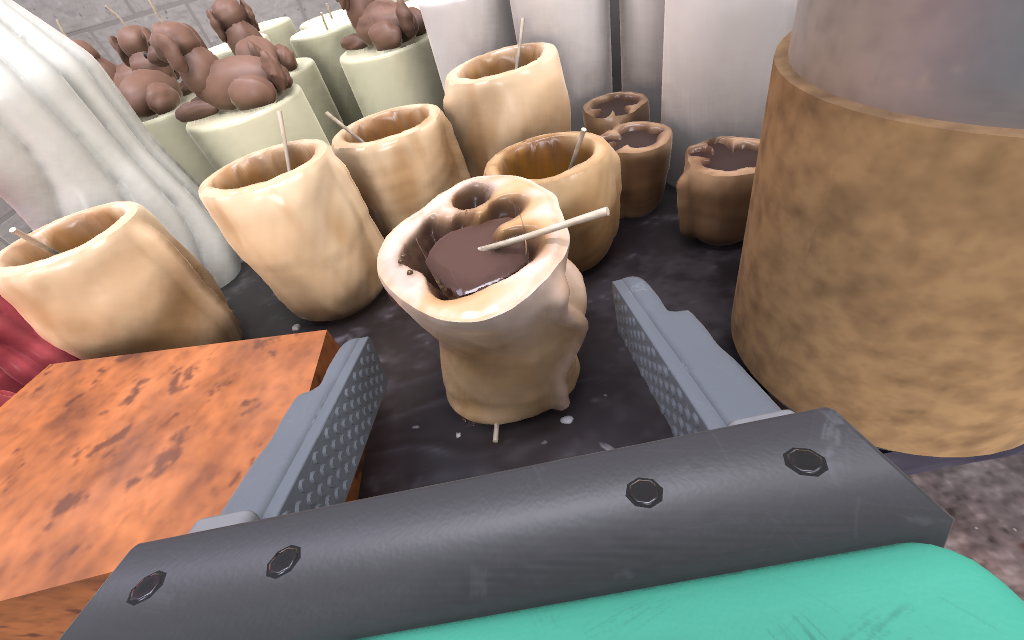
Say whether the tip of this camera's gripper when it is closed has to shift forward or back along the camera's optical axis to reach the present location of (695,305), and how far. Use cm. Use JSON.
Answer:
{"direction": "forward", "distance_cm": 5.1}

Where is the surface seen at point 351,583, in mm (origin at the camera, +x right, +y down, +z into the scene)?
(-20, 33, 55)

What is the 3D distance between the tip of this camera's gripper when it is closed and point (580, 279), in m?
0.038

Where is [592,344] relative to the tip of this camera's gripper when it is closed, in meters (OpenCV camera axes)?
(0.043, 0.007, 0.047)

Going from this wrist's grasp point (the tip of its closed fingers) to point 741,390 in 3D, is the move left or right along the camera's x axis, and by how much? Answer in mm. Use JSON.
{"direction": "right", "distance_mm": 52}

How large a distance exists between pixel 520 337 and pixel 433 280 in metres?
0.047

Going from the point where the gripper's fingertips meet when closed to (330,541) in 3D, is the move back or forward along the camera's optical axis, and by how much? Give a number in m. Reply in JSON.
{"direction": "back", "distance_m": 0.092}

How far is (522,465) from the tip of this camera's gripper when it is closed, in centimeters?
5.4

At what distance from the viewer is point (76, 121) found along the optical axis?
0.230m

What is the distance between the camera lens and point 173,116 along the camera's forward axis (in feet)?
1.124

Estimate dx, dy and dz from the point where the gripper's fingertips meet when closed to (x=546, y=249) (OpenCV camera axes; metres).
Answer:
(0.016, -0.025, -0.025)

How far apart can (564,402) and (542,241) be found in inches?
2.74

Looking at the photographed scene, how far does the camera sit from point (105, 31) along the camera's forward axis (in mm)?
1853

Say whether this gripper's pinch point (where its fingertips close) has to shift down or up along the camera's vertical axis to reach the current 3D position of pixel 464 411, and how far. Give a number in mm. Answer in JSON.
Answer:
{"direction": "down", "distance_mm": 34}

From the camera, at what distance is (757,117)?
0.230 meters

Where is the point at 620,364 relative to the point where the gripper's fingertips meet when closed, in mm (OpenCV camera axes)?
(54, 15, 36)

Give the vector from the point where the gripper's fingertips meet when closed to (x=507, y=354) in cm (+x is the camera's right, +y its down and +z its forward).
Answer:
(0.5, 0.7, -1.0)

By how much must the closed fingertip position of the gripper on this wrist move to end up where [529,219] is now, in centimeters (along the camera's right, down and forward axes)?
(1.2, -3.7, -1.2)

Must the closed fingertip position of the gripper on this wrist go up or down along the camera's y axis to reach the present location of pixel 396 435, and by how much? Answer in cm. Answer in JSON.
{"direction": "down", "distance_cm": 4.6}
